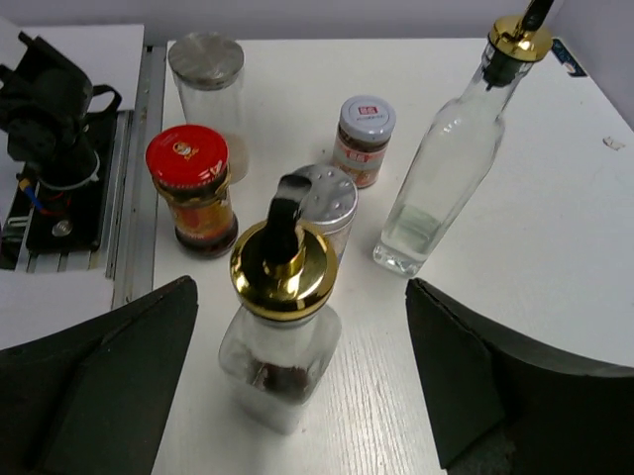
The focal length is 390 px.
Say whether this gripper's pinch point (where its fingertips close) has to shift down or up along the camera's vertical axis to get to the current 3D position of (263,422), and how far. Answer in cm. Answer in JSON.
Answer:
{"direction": "down", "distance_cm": 14.0}

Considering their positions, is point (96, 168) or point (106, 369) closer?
point (106, 369)

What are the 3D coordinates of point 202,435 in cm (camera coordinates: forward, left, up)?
(33.1, 9.9, -16.5)

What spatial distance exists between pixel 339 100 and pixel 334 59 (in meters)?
0.097

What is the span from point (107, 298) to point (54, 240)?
8.9cm

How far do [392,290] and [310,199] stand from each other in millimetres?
177

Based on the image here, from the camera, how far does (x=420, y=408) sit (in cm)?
36.0

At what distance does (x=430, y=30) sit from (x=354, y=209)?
57.1 centimetres

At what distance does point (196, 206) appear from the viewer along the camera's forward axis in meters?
0.333

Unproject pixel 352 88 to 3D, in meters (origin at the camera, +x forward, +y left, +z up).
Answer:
(0.583, -0.053, 0.234)

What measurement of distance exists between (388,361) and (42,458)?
34.0cm

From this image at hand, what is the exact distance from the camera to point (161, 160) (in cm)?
30.7

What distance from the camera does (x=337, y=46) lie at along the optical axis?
0.636 meters

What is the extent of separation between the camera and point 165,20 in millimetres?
610

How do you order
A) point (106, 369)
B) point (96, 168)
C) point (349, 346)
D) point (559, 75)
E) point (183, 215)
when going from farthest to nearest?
point (559, 75) > point (96, 168) > point (349, 346) > point (183, 215) > point (106, 369)

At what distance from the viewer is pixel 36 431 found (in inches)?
2.57

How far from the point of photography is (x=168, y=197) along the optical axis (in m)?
0.322

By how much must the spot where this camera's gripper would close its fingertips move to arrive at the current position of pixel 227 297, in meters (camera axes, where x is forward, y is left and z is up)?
(0.247, 0.086, -0.039)

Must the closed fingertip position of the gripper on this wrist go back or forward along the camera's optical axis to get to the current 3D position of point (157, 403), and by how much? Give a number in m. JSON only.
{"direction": "back", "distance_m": 0.036}

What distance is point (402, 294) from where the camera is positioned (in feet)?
1.369

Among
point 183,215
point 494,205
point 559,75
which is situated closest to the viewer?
point 183,215

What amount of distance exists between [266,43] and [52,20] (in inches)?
12.80

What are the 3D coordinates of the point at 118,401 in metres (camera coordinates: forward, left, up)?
(0.092, 0.047, -0.038)

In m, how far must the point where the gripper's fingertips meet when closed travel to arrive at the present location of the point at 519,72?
0.187

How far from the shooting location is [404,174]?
0.505 m

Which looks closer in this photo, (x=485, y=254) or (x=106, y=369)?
(x=106, y=369)

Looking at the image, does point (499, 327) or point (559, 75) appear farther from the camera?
point (559, 75)
